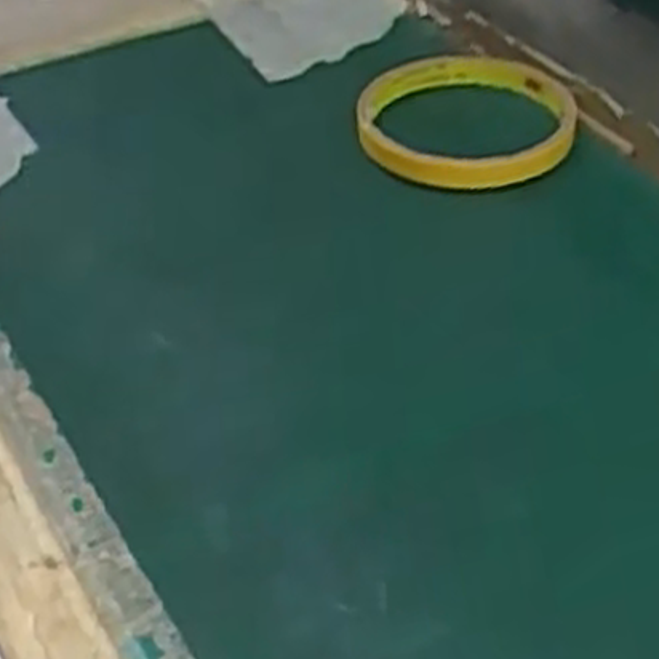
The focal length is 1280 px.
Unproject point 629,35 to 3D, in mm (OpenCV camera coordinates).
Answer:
(106, -104, 442)

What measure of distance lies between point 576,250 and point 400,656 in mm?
172

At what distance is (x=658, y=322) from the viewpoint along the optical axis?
15.65 inches

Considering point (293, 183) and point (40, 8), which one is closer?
point (293, 183)

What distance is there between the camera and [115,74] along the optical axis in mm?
566

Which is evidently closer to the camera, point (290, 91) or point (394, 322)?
point (394, 322)

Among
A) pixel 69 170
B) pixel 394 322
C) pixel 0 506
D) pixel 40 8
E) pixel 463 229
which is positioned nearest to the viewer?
pixel 0 506

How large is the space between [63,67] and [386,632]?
342 mm

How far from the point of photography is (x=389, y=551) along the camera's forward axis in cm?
33.6

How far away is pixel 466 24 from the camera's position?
1.793 feet

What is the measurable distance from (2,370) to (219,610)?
123mm

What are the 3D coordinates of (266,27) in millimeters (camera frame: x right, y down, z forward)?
(-28, -134, 567)

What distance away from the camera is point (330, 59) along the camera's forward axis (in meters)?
0.55

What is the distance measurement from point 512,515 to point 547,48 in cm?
23.3

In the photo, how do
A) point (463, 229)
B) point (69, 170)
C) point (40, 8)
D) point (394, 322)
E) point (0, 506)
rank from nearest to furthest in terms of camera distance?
point (0, 506), point (394, 322), point (463, 229), point (69, 170), point (40, 8)

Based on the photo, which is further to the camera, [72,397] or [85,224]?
[85,224]

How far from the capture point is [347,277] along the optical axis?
426 millimetres

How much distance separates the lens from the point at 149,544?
34.0cm

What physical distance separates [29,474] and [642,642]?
0.17m

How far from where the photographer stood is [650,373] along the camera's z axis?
378 mm

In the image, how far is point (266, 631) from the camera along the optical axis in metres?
0.31

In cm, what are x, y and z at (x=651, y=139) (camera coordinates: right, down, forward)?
(11.7, -6.9, 45.7)

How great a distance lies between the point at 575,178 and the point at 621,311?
0.09m
